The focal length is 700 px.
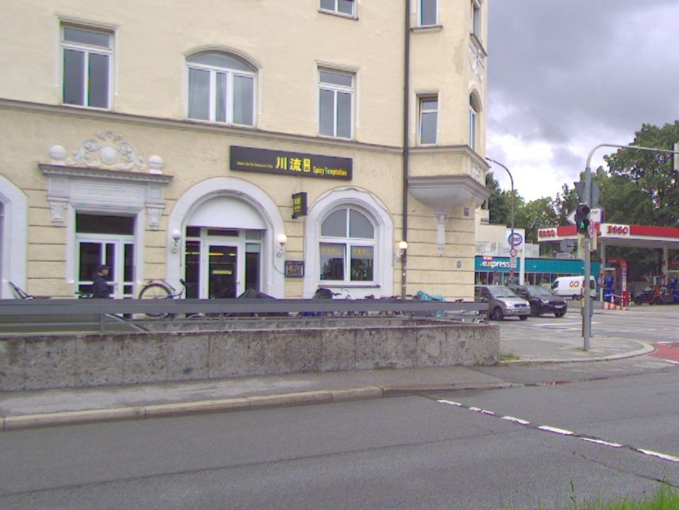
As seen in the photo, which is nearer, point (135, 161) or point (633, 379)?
point (633, 379)

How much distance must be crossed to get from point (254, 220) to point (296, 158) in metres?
2.06

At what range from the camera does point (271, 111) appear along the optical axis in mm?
19952

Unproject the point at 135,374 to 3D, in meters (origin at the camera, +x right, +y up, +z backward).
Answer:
(-2.82, -1.62, -10.38)

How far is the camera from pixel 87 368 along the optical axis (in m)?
10.1

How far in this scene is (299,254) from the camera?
66.0 ft

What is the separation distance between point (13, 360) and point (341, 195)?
11998 millimetres

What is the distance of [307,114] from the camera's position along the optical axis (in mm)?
20357

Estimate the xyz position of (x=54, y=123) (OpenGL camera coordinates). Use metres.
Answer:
(-6.66, 3.00, -17.97)

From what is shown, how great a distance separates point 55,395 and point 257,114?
11.9m

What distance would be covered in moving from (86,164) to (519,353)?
37.4ft

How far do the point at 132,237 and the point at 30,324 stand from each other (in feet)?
28.0

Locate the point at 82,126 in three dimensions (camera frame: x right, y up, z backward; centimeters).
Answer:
(-610, 298, -1817)

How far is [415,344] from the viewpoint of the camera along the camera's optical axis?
39.5 feet

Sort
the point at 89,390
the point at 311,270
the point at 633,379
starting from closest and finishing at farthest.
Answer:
the point at 89,390, the point at 633,379, the point at 311,270

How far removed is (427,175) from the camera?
2092 centimetres

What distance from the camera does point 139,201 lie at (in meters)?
18.6

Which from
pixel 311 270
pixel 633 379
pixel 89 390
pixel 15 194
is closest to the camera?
pixel 89 390

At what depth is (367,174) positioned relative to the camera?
21.0m

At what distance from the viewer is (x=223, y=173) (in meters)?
19.4

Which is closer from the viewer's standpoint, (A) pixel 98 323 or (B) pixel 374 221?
(A) pixel 98 323

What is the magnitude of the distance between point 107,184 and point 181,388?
32.2ft

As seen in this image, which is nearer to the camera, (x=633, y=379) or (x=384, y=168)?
(x=633, y=379)
